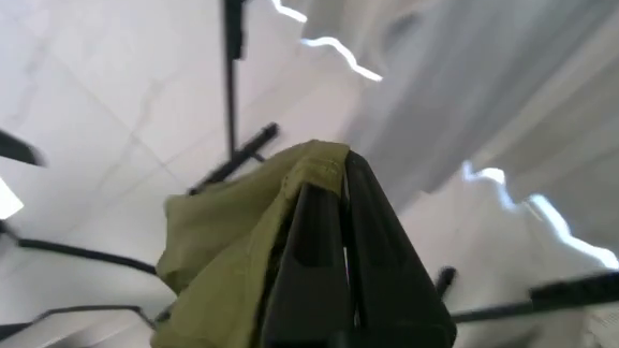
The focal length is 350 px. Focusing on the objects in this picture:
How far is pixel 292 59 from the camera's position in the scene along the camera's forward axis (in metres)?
1.359

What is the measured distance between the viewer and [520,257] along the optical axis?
45.29 inches

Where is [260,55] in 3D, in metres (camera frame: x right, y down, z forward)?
(-0.192, -0.460, 1.336)

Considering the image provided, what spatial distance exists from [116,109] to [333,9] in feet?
2.761

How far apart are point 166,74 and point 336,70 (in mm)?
636

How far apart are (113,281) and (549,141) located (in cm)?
130.0

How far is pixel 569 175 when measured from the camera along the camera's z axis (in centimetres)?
105.4

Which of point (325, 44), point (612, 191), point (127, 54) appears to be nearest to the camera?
point (612, 191)

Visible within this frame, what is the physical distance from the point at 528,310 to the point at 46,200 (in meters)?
1.168

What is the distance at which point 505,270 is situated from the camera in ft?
3.664

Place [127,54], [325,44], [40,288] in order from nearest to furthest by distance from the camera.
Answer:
[40,288] < [127,54] < [325,44]

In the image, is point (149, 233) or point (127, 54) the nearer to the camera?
point (149, 233)

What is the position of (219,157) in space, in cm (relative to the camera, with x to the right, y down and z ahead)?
(-28.8, -5.4, 110.5)

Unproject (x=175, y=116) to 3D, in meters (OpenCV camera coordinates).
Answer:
(-0.445, -0.191, 1.142)

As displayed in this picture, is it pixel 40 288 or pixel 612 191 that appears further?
pixel 612 191

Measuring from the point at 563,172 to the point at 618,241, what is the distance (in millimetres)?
312

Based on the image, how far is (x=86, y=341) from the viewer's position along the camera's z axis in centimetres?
59.9

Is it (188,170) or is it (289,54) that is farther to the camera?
(289,54)

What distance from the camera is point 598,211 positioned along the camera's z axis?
108.9cm

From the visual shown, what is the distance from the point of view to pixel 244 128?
3.842ft

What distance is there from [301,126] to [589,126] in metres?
0.843

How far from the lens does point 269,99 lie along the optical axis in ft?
4.090

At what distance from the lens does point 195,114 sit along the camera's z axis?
1.158m
